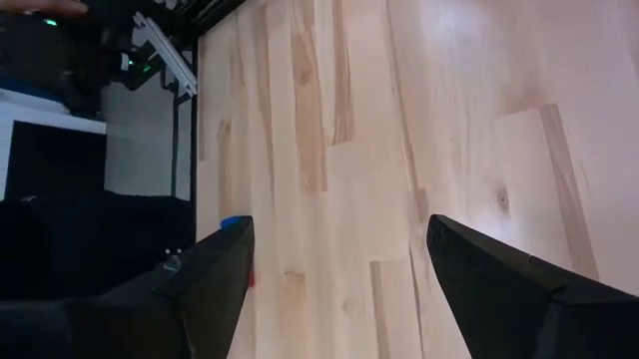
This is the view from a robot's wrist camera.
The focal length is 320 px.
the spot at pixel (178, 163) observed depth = 246.5cm
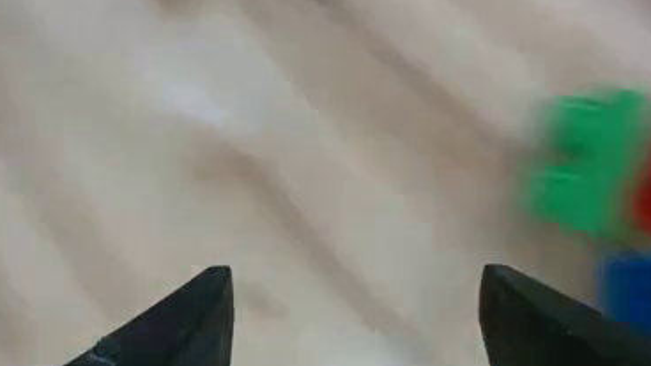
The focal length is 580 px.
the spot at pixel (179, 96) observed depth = 34.9cm
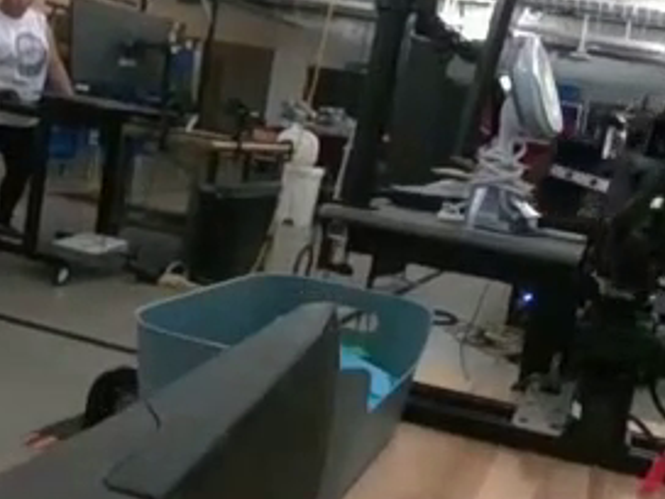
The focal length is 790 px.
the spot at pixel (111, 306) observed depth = 422.2cm
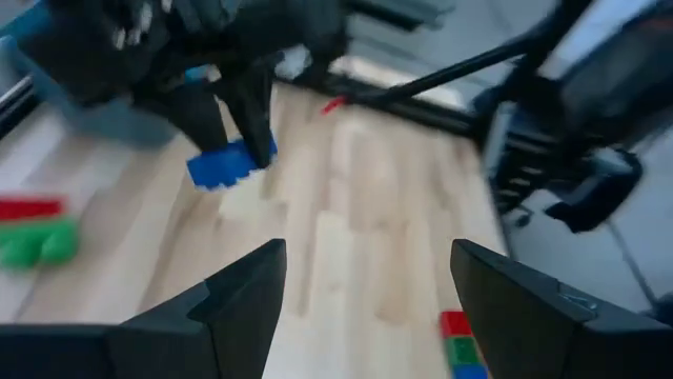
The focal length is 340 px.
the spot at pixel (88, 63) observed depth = 17.2cm
